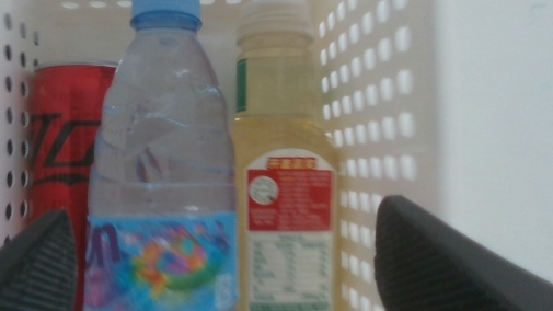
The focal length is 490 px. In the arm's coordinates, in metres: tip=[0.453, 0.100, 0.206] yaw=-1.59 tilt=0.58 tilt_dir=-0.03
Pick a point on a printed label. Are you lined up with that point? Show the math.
Printed label: at (161, 260)
Where the gripper would land: (228, 225)
Gap right in the image: about -0.027 m
Gap up in the image: about -0.012 m
Image right, in the arm's axes = (cos(yaw), sin(yaw)) = (cos(-1.59), sin(-1.59)) = (-0.019, -1.000)
Image up, in the arm's axes = (-sin(yaw), cos(yaw)) = (1.000, -0.019)
Move = gap right * image right + gap up * image up = -0.027 * (-0.019, -1.000) + (-0.012) * (1.000, -0.019) = (-0.011, 0.027) m
Goal = tip + move = (0.453, 0.100) + (-0.011, 0.027) = (0.442, 0.127) m
Distance to move = sqrt((-0.011)^2 + 0.027^2) = 0.029 m
Lined up (within 0.02 m)? 0.029 >= 0.02, so no
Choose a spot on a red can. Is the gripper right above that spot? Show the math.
Red can: at (71, 84)
Where the gripper would land: (228, 225)
Gap right in the image: about -0.077 m
Gap up in the image: about 0.074 m
Image right, in the arm's axes = (cos(yaw), sin(yaw)) = (cos(-1.59), sin(-1.59)) = (-0.019, -1.000)
Image up, in the arm's axes = (-sin(yaw), cos(yaw)) = (1.000, -0.019)
Move = gap right * image right + gap up * image up = -0.077 * (-0.019, -1.000) + 0.074 * (1.000, -0.019) = (0.075, 0.076) m
Goal = tip + move = (0.453, 0.100) + (0.075, 0.076) = (0.528, 0.176) m
Distance to move = sqrt(0.075^2 + 0.076^2) = 0.107 m
Lined up (within 0.02 m)? 0.107 >= 0.02, so no
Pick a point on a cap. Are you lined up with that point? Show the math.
Cap: at (280, 14)
Where the gripper would land: (228, 225)
Gap right in the image: about 0.033 m
Gap up in the image: about 0.106 m
Image right, in the arm's axes = (cos(yaw), sin(yaw)) = (cos(-1.59), sin(-1.59)) = (-0.019, -1.000)
Image up, in the arm's axes = (-sin(yaw), cos(yaw)) = (1.000, -0.019)
Move = gap right * image right + gap up * image up = 0.033 * (-0.019, -1.000) + 0.106 * (1.000, -0.019) = (0.105, -0.035) m
Goal = tip + move = (0.453, 0.100) + (0.105, -0.035) = (0.558, 0.065) m
Distance to move = sqrt(0.105^2 + (-0.035)^2) = 0.111 m
Lined up (within 0.02 m)? 0.111 >= 0.02, so no
